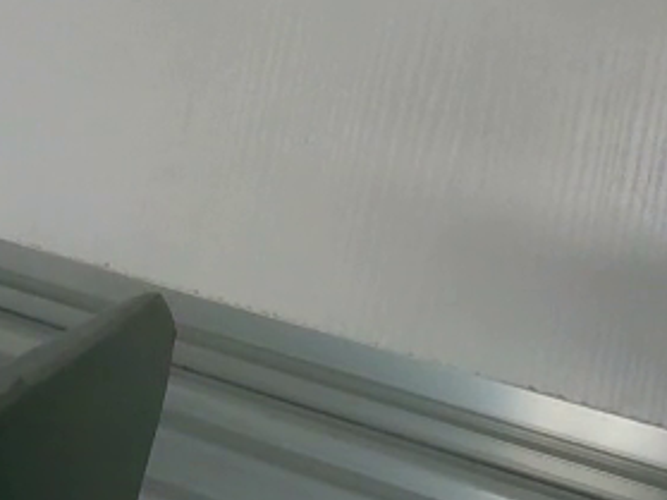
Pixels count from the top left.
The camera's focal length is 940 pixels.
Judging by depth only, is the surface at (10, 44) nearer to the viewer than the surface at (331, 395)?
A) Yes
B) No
B)

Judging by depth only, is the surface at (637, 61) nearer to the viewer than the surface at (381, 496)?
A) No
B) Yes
B)

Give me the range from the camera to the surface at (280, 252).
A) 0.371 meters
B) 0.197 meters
A)

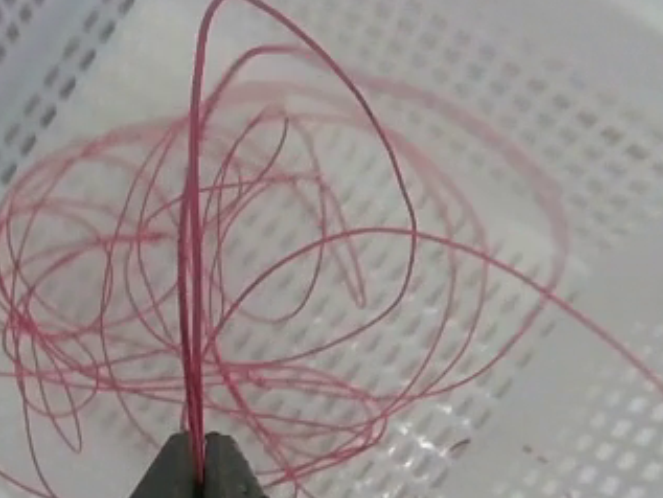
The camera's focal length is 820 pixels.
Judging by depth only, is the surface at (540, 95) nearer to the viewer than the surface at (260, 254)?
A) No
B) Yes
B)

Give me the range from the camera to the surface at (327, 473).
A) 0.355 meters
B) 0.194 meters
A)

